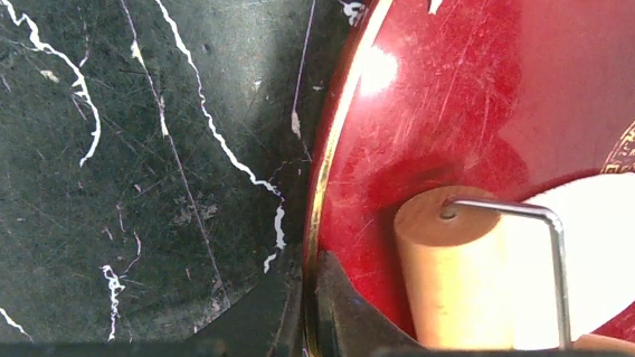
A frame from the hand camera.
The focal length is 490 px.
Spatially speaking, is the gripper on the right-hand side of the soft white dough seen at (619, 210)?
no
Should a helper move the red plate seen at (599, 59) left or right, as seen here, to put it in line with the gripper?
left
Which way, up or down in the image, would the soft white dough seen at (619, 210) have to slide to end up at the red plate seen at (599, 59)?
up
